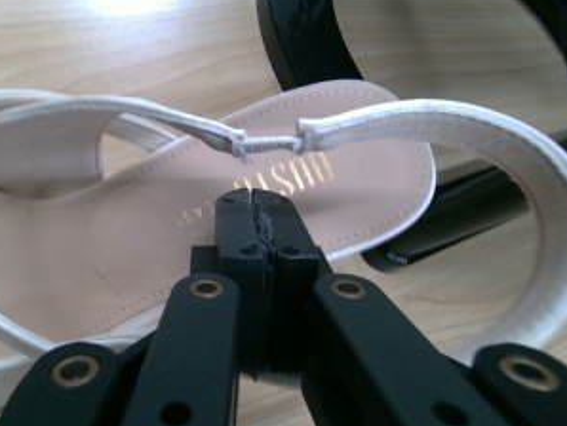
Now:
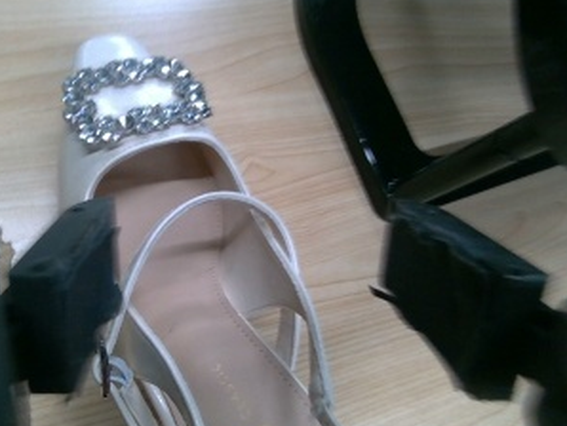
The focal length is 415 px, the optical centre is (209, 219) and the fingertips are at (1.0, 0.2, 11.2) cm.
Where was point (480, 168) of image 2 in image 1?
[485, 217]
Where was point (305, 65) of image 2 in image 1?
[273, 77]
